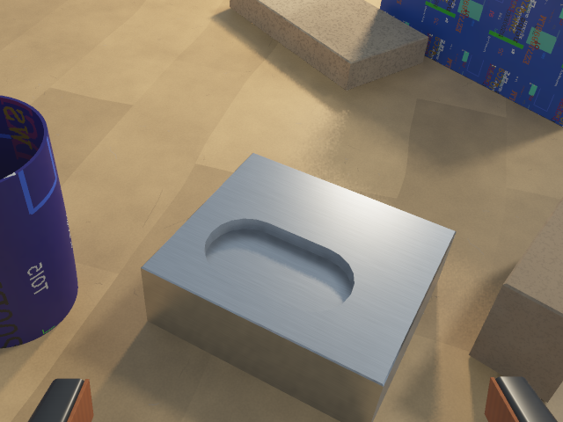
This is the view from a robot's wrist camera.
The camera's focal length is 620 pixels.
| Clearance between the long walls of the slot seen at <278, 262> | 1.3 in |
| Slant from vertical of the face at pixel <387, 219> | 90° |
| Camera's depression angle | 43° |
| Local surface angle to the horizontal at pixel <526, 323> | 90° |
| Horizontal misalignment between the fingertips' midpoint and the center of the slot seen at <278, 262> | 3.0 in |
